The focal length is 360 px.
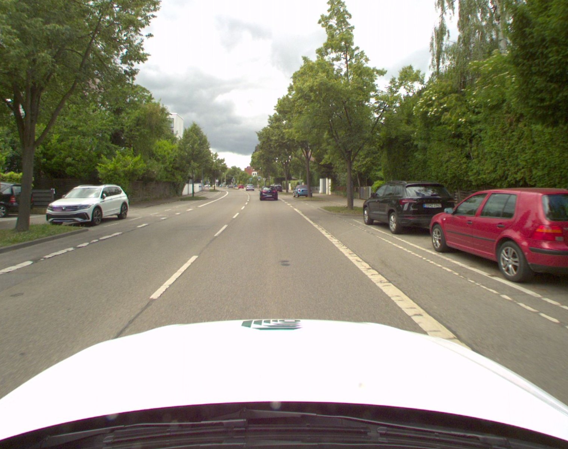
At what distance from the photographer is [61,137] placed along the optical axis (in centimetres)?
2553

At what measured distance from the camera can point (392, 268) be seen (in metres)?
6.74

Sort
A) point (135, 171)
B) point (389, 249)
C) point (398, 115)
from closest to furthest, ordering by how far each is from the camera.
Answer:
1. point (389, 249)
2. point (398, 115)
3. point (135, 171)

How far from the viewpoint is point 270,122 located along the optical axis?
3609cm

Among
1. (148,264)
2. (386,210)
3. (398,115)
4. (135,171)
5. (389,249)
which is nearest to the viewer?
(148,264)

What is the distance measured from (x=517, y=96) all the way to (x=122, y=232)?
11607 millimetres

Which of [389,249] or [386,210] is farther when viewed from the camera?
[386,210]

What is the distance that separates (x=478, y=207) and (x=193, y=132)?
3601cm

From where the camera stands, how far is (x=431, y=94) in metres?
15.1

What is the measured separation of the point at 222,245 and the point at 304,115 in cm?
1263

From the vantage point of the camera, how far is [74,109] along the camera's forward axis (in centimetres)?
1227

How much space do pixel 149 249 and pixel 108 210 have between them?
26.2ft

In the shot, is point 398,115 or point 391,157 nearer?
point 398,115

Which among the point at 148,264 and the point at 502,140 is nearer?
the point at 148,264

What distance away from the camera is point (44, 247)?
29.9 feet

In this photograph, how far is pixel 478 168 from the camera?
13262mm

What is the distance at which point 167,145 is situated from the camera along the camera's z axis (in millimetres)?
38569

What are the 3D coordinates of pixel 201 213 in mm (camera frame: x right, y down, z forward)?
(-4631, -658, 20007)

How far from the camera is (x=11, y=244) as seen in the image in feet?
29.7

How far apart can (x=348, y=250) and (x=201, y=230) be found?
5.85m

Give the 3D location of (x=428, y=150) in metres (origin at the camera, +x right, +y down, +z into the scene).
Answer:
(6.55, -3.35, 16.44)

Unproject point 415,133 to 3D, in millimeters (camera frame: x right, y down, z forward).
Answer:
(6707, -4623, 18372)

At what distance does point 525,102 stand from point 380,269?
4.70 meters
